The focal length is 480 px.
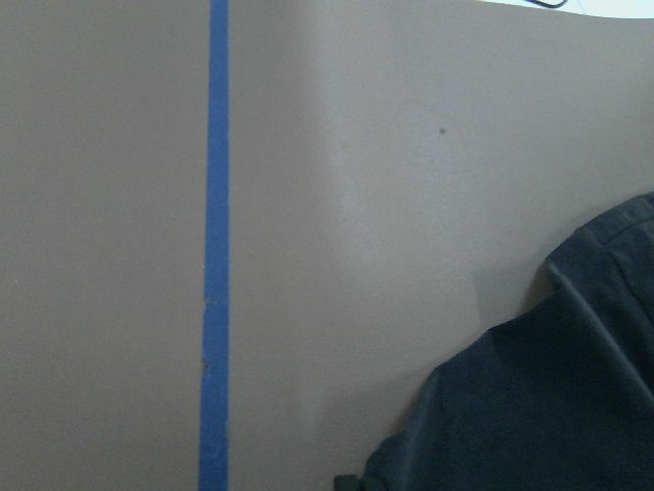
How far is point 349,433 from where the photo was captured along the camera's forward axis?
18.0cm

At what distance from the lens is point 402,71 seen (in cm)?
27.6

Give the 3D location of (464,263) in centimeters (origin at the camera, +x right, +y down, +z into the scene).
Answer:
(6.5, 0.7, 22.4)

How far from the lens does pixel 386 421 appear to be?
184mm

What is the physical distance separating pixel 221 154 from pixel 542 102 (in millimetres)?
196

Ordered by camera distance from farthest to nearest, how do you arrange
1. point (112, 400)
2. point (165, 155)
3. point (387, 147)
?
point (387, 147)
point (165, 155)
point (112, 400)

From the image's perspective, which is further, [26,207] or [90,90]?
[90,90]

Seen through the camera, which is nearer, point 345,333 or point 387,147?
point 345,333

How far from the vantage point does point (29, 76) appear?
0.224 m

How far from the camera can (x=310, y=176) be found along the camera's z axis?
229mm

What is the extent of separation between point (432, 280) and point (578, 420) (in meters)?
0.082

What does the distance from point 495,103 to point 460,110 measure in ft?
0.083

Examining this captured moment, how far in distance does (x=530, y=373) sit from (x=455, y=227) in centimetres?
7.4

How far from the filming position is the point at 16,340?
171mm

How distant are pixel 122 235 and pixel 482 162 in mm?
183

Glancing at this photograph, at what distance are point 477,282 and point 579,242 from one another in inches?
2.32

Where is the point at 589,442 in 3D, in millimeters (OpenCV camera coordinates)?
(106, 79, 192)

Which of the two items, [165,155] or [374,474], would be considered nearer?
[374,474]

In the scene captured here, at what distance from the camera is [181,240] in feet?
0.660

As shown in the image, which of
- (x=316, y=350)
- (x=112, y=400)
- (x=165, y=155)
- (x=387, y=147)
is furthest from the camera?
(x=387, y=147)

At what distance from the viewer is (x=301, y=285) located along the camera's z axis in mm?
203

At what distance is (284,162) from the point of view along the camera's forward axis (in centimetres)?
23.0

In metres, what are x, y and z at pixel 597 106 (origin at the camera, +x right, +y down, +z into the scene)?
(0.169, -0.088, 0.296)
